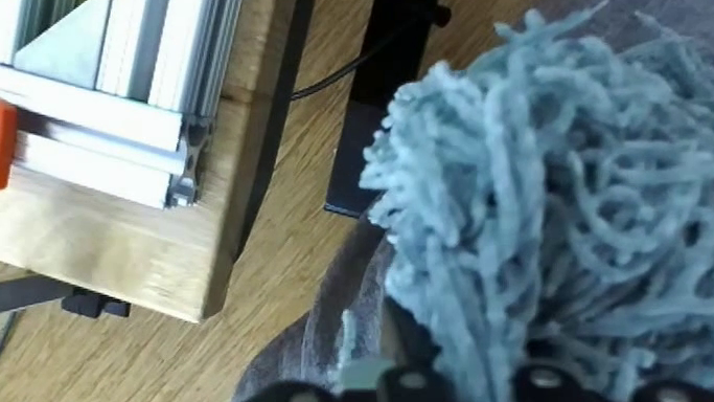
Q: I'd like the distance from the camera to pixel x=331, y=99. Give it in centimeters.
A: Approximately 108.1 cm
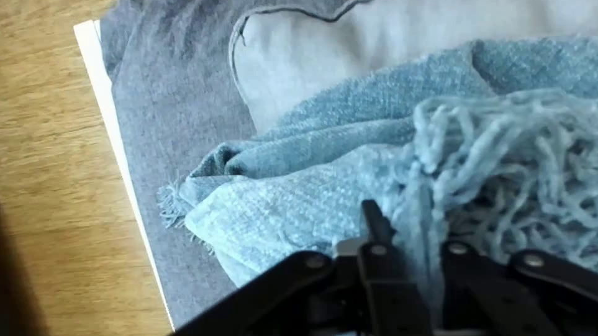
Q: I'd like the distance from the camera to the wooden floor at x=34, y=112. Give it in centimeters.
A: Approximately 131.4 cm
